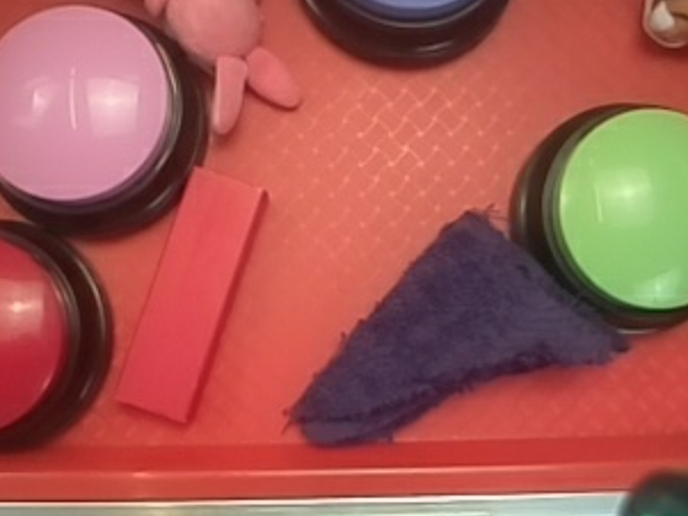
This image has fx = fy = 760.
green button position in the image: column 650, row 206
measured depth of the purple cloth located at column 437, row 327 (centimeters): 27.8
